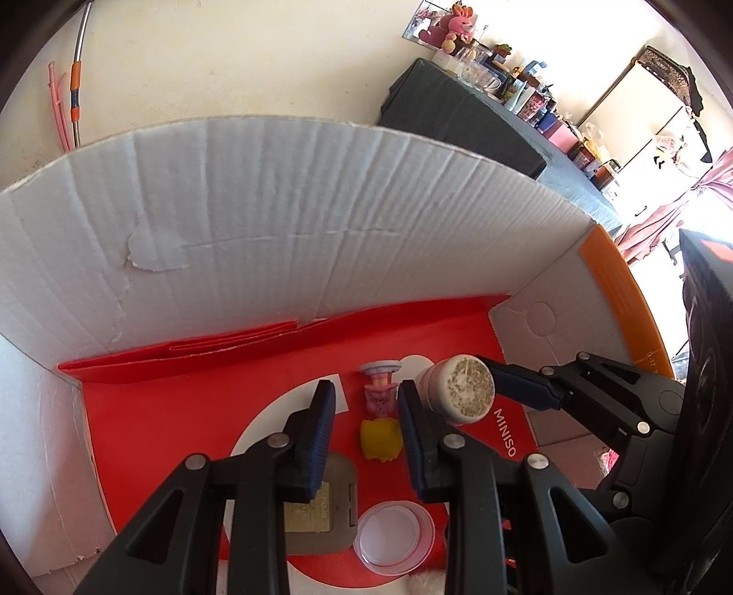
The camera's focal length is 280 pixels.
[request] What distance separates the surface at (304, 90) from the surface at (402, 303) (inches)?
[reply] ~39.9 inches
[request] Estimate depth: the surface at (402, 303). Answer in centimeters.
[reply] ~13.5 centimeters
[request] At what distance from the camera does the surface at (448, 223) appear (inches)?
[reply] ~3.7 inches
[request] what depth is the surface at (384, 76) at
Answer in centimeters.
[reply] ~74.5 centimeters
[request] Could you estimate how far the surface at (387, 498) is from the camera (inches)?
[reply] ~4.6 inches
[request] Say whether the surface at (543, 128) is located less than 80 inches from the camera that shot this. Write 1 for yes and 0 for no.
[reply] 1
